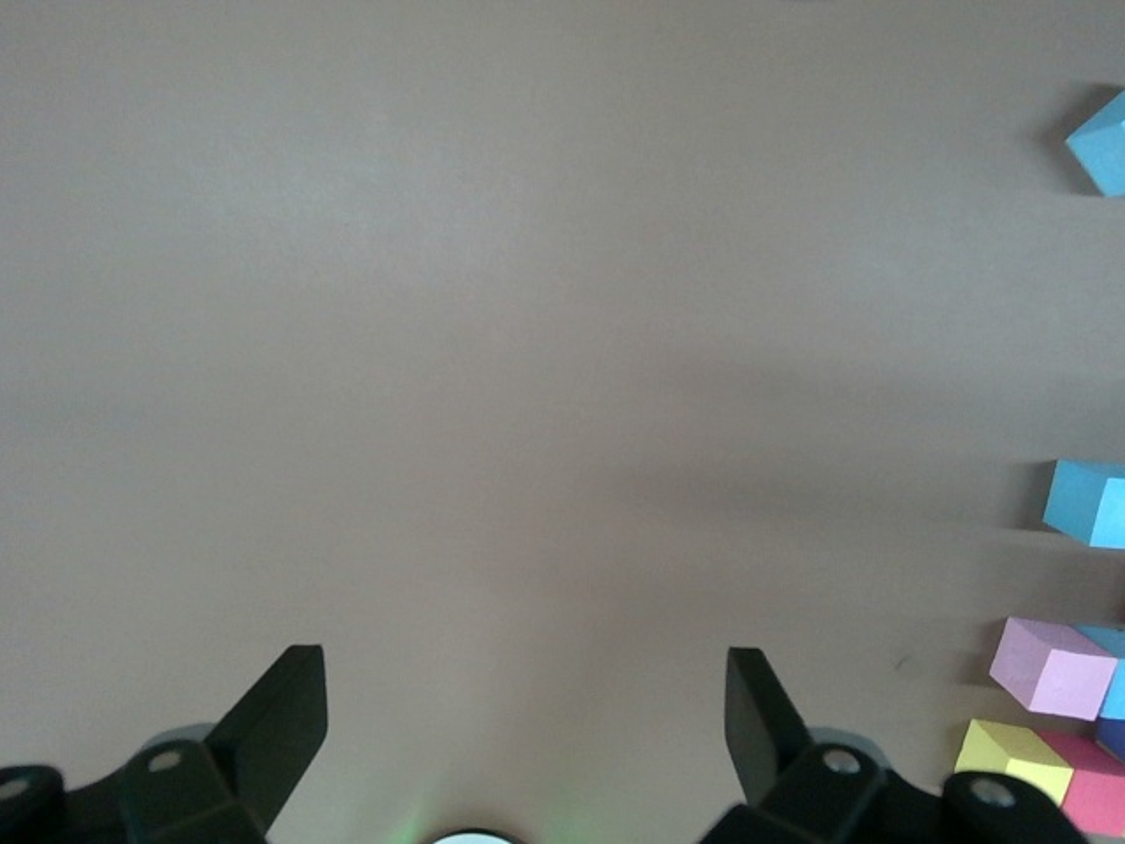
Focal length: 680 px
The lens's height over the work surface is 0.597 meters.
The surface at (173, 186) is 0.000 meters above the work surface.
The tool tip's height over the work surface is 0.450 meters.
